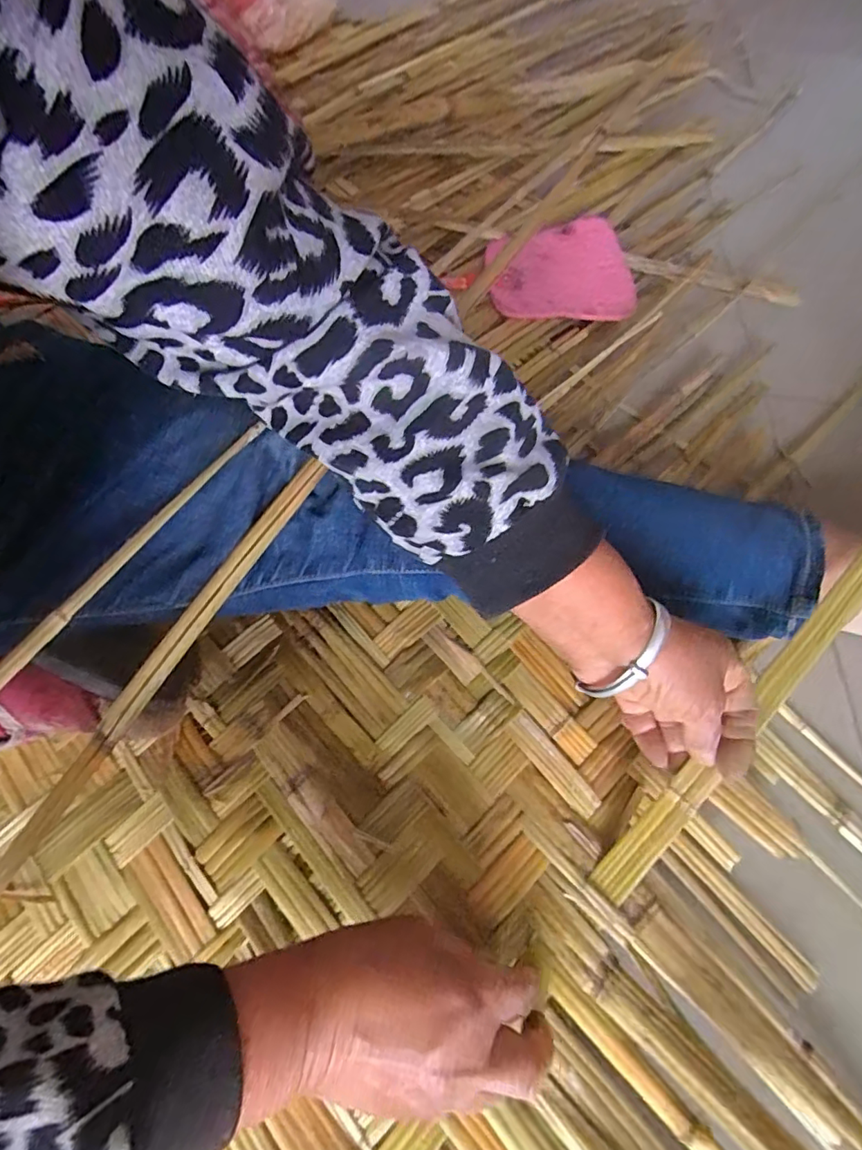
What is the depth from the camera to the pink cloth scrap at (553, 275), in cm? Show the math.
Opposite edges: (488, 290), (636, 290)
Real span parallel to the image plane ≈ 15.8 cm
Apparent span = 636 - 488 = 148 px
Focal length ≈ 540 px
Distance from the camera = focal length * real span / apparent span = 540 * 15.8 / 148 = 57.6 cm
